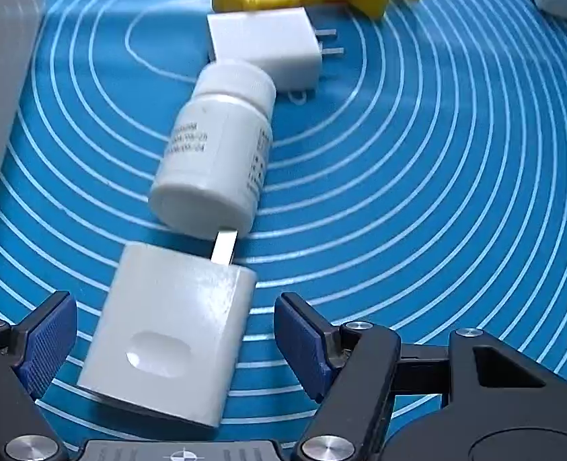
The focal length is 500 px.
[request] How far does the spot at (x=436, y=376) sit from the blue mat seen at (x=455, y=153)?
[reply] 14.6 cm
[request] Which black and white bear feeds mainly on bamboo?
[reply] The giant panda
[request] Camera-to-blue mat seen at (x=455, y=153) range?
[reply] 21.8 cm
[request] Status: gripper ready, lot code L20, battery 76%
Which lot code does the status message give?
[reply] L20
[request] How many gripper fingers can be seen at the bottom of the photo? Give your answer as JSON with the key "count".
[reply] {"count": 2}
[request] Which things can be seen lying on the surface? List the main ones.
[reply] White bottle, white plug adapter, pale box-shaped object, something yellow
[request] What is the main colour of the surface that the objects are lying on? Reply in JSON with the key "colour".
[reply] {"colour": "blue"}
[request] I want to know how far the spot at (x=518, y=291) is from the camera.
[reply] 19.4 cm
